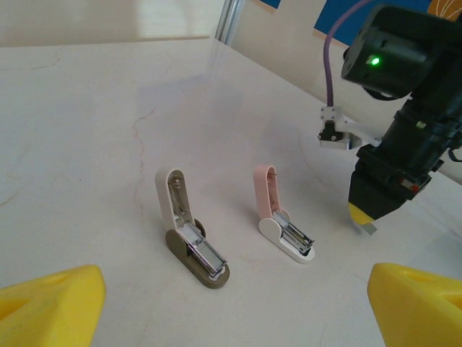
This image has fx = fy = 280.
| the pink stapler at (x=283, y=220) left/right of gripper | Right. |
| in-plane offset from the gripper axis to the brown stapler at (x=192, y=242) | Left 3.6 cm, down 9.0 cm. |
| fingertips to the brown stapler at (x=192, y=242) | 16.0 cm. |
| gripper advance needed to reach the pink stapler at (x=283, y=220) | 18.3 cm. |
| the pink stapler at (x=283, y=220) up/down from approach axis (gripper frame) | Down 10.6 cm. |
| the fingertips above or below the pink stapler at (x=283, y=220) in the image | Below. |
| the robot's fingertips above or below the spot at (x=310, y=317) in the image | Above. |
